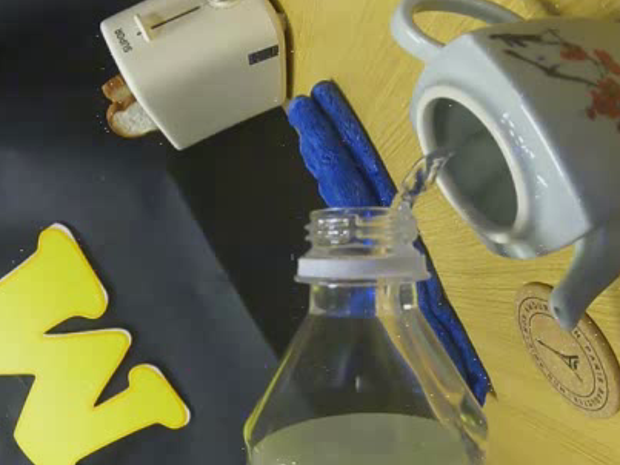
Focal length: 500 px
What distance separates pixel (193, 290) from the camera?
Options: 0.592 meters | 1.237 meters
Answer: 0.592 meters
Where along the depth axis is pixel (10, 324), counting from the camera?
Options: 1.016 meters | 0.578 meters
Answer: 0.578 meters
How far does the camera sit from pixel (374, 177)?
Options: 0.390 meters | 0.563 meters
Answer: 0.390 meters
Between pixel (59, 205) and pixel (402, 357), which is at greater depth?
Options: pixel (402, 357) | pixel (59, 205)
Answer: pixel (59, 205)
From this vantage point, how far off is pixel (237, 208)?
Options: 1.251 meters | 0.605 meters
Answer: 0.605 meters
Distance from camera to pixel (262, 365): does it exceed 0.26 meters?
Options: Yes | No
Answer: Yes
